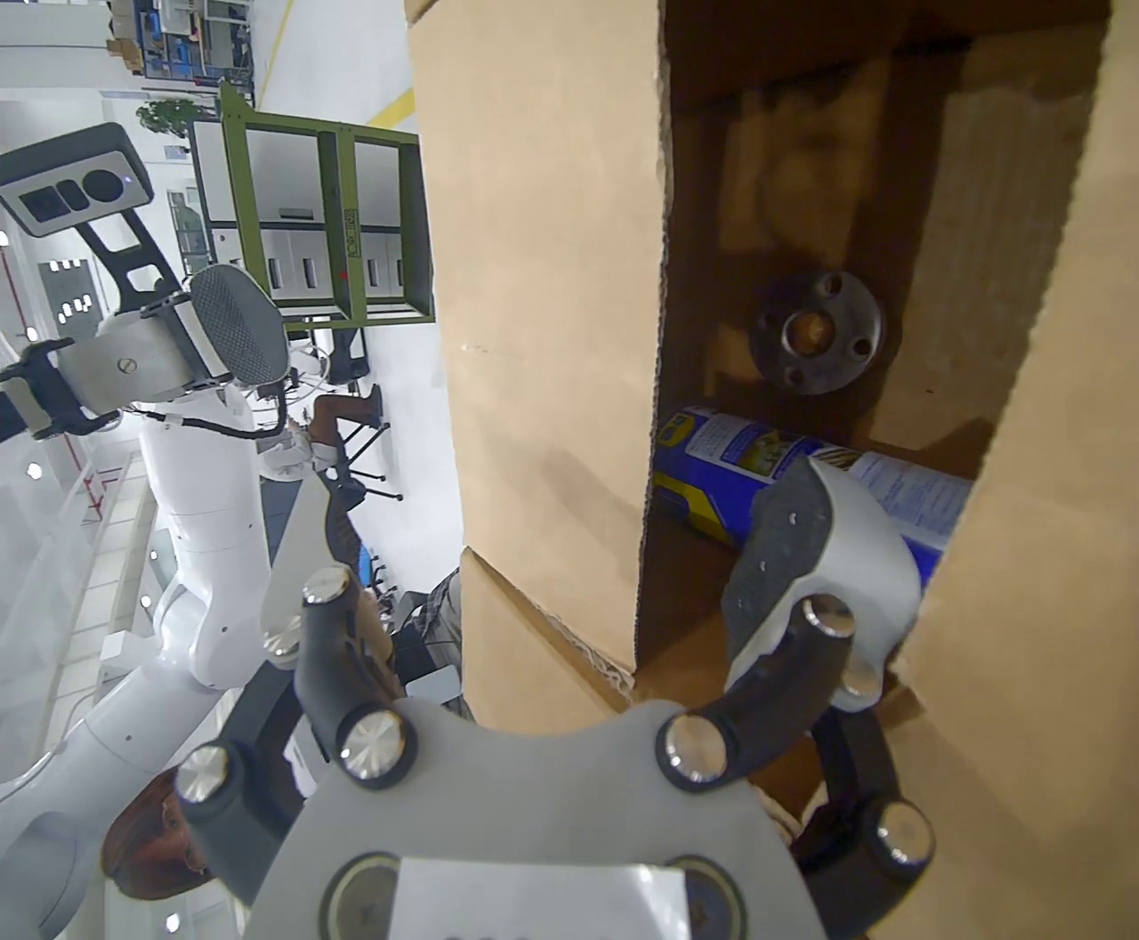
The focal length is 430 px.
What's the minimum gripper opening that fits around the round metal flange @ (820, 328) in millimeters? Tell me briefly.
Close to 55 mm.
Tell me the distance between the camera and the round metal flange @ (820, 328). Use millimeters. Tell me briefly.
The camera is 182 mm from the round metal flange @ (820, 328).
